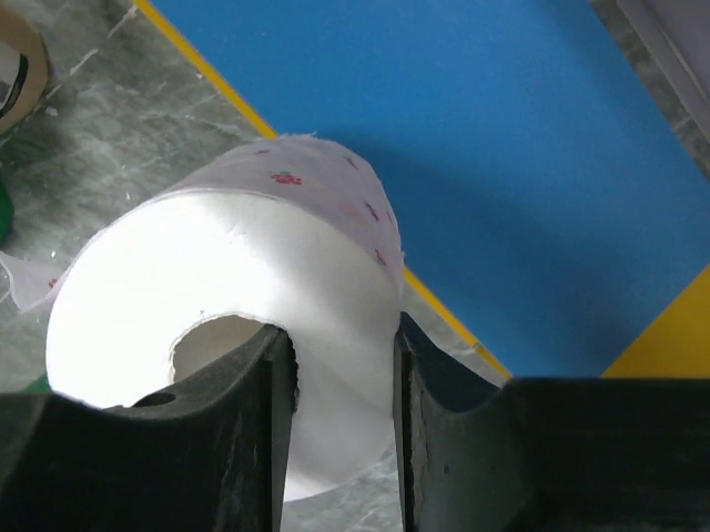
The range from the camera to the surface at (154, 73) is 36.2 cm.
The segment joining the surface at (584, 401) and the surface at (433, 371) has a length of 5.4 cm.
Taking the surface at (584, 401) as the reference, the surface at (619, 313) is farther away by 28.1 cm.
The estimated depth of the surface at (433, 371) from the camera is 8.9 cm.
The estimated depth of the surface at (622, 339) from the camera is 32.2 cm.
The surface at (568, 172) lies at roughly 28.7 cm from the camera.
